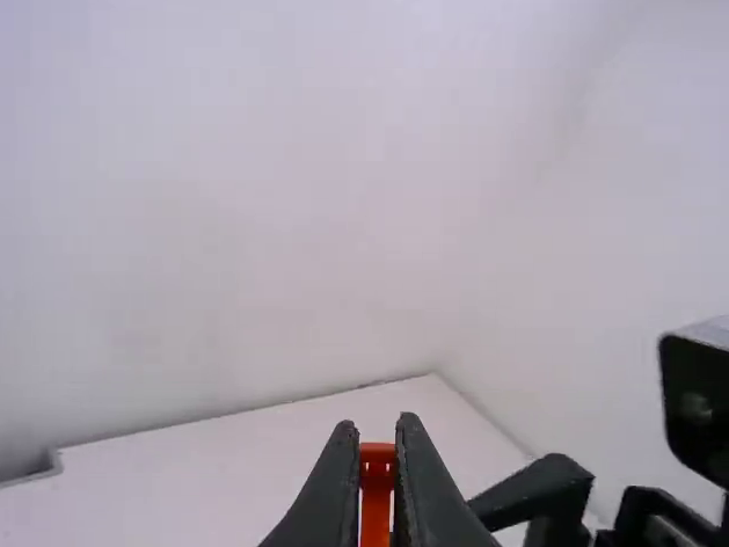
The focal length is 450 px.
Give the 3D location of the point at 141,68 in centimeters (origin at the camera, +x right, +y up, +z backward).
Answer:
(-18.3, 16.8, -37.5)

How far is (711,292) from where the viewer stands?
2.403 ft

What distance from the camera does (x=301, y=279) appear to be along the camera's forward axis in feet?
2.049

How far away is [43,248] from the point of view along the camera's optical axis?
38.7 cm

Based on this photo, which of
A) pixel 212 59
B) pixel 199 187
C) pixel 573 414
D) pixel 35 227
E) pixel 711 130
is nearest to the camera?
pixel 35 227

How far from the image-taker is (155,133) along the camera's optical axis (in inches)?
16.00

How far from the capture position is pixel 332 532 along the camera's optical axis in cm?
5.5

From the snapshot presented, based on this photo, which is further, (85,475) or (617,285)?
(617,285)

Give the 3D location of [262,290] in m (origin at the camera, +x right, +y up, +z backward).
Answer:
(-0.131, -0.022, -0.585)

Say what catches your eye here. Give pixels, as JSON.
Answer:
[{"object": "tie", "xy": [377, 488]}]

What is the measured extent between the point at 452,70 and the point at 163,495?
0.627 m

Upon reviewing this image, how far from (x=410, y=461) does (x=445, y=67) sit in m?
0.622

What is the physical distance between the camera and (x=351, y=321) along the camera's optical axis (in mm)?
750

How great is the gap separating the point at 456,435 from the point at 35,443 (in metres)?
0.664

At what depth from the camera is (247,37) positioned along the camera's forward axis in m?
0.419

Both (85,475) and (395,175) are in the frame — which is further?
(395,175)

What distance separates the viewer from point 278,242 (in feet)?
1.860

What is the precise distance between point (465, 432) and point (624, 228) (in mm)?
491
